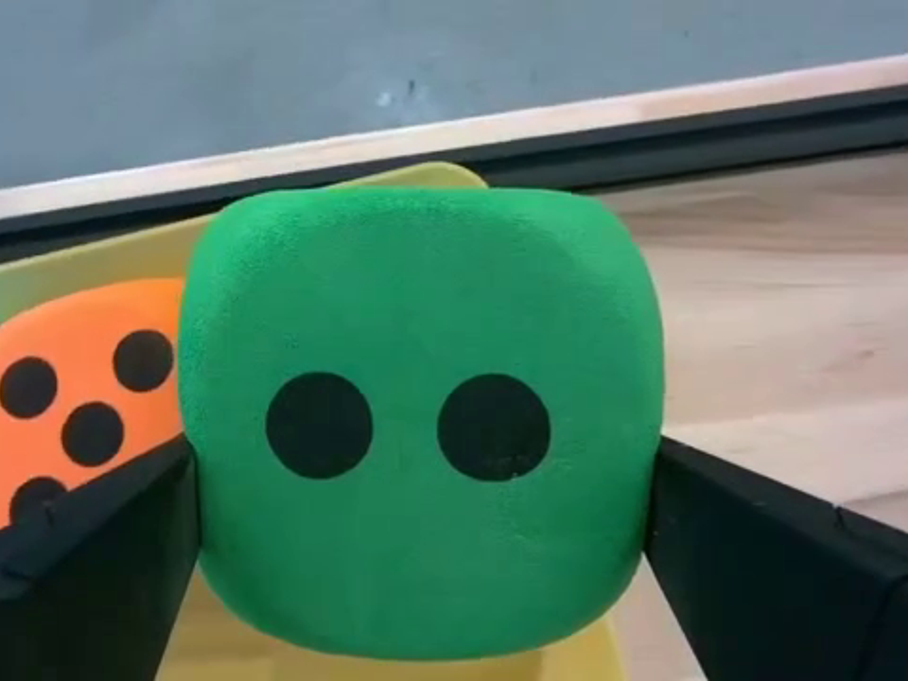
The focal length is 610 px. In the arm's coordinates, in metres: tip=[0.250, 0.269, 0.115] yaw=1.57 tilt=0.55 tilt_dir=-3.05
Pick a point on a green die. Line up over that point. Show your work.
Green die: at (415, 426)
Where the gripper would land: (421, 452)
Offset right in the image ≈ -0.001 m
Offset up in the image ≈ 0.004 m
Image right, in the arm's axes = (cos(yaw), sin(yaw)) = (cos(1.57), sin(1.57)) = (0.001, 1.000)
Image up, in the arm's axes = (-sin(yaw), cos(yaw)) = (-1.000, 0.001)
Move = offset right * image right + offset up * image up = -0.001 * (0.001, 1.000) + 0.004 * (-1.000, 0.001) = (-0.004, -0.001) m
Goal = tip + move = (0.250, 0.269) + (-0.004, -0.001) = (0.246, 0.268) m
Distance to move = sqrt((-0.004)^2 + (-0.001)^2) = 0.004 m
Already lined up (within 0.02 m)? 0.004 < 0.02, so yes
